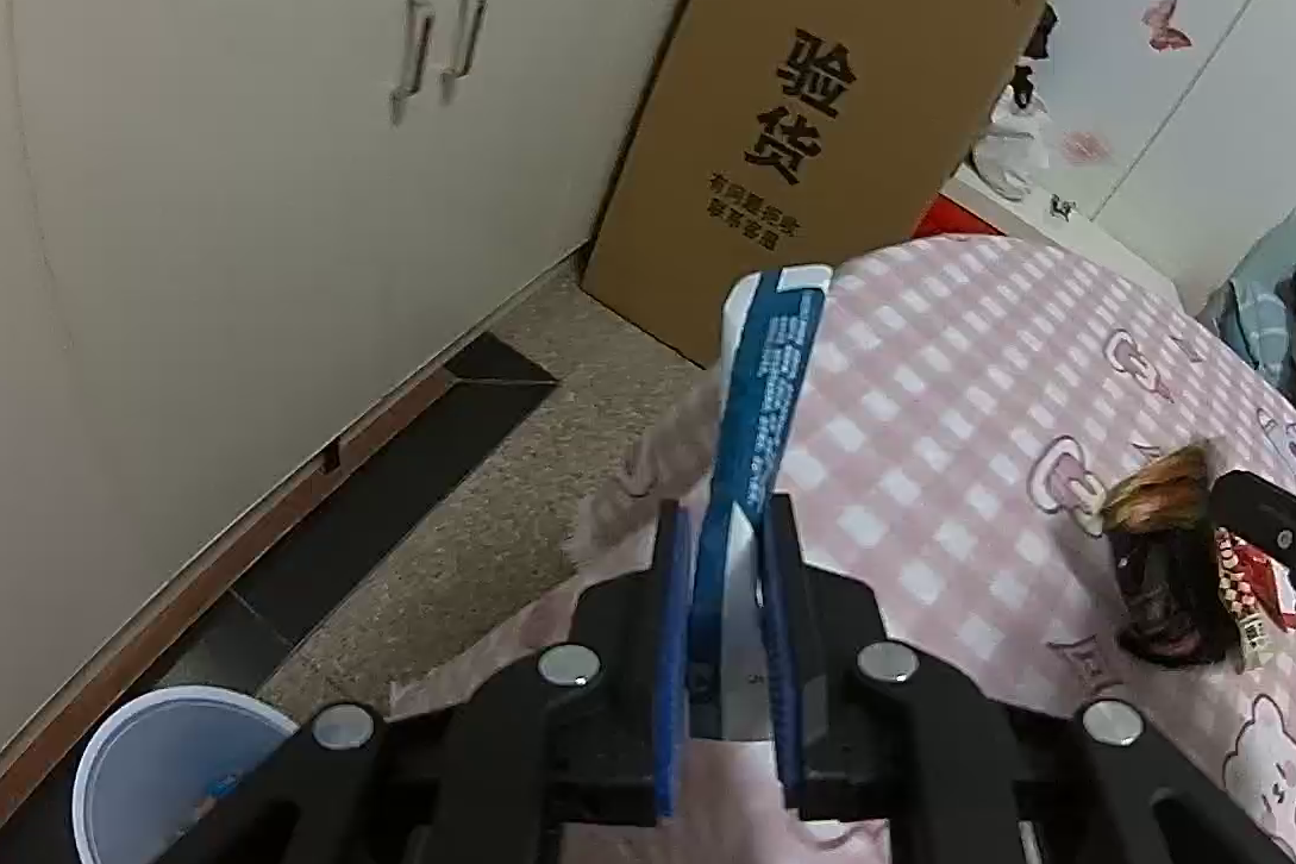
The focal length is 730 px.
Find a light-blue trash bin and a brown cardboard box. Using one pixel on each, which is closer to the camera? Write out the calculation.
Light-blue trash bin: pixel (173, 747), depth ≈ 42.3 cm
Brown cardboard box: pixel (846, 38), depth ≈ 91.8 cm
Compare the depths: 42.3 < 91.8
Answer: light-blue trash bin
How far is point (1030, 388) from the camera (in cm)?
29.4
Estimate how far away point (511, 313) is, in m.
1.21
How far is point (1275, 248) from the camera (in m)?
1.35
